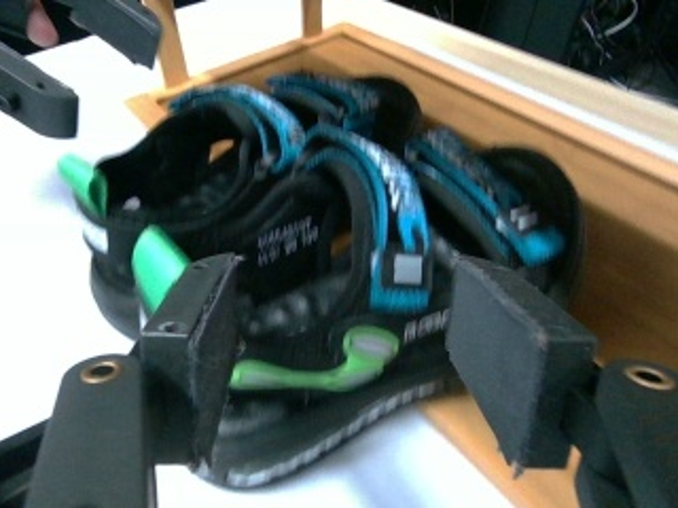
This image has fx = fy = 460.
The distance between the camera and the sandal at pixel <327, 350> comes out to 15.5cm.
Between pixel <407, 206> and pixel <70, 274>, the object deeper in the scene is pixel <70, 274>.
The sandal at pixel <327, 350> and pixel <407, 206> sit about 5.5cm from each other.
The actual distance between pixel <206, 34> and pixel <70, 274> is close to 31.5cm.
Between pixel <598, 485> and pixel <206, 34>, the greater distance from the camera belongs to pixel <206, 34>.
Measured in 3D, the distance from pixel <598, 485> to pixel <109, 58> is 49.1cm.
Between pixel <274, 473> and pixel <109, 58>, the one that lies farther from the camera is pixel <109, 58>.
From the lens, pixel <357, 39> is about 42.1cm away.
